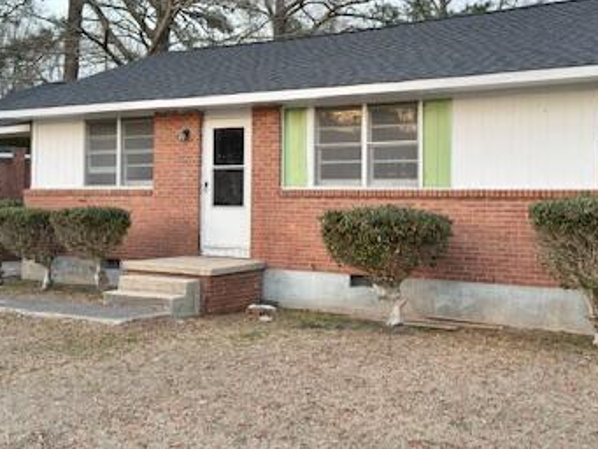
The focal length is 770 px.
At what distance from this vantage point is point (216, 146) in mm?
11032

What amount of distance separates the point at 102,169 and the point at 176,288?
11.9ft

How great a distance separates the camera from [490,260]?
28.8 feet

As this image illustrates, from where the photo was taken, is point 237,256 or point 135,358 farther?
point 237,256

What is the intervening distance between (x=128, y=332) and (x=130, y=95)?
4324 mm

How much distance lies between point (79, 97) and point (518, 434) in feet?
31.0

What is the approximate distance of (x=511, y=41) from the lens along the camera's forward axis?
31.1 ft

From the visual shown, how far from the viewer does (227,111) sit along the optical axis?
10.9 meters

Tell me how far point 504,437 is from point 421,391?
1.16m

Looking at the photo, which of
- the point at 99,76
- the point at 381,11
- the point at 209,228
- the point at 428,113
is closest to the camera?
the point at 428,113

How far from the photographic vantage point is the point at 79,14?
77.2 ft

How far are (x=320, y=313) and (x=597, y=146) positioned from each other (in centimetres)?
396

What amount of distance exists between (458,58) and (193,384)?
5145 millimetres

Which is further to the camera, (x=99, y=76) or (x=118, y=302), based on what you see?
(x=99, y=76)

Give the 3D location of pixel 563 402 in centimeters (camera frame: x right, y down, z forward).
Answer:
(191, 127, 558)

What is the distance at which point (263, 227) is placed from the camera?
10.6 m

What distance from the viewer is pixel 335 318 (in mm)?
9537

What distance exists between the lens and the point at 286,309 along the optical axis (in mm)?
10221

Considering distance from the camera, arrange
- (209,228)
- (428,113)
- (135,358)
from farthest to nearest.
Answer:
(209,228)
(428,113)
(135,358)

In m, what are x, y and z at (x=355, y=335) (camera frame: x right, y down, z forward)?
(0.60, 1.18, 8.29)

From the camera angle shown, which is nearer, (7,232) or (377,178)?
(377,178)

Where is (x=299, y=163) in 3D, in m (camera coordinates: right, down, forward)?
(0.00, -0.81, 10.26)

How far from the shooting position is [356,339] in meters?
8.07
